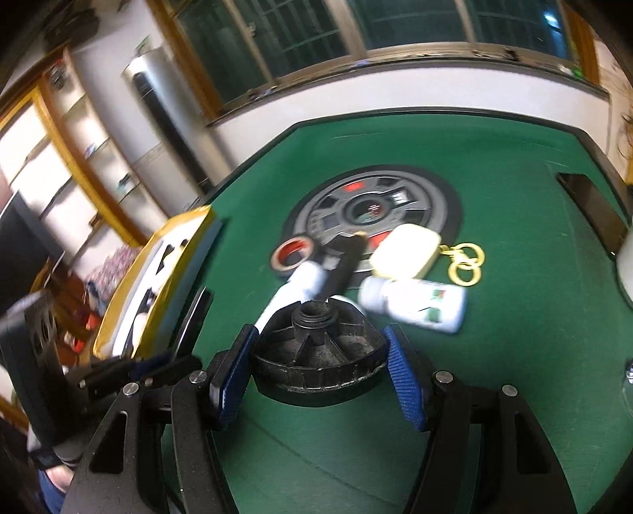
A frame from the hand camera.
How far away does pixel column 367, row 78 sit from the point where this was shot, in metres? 0.932 metres
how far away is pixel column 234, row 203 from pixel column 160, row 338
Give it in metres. 0.296 metres
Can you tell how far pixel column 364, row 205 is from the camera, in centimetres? 29.1 centimetres
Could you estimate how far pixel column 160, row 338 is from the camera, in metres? 0.245 metres
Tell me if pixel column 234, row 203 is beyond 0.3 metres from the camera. Yes
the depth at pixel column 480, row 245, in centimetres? 19.5 centimetres
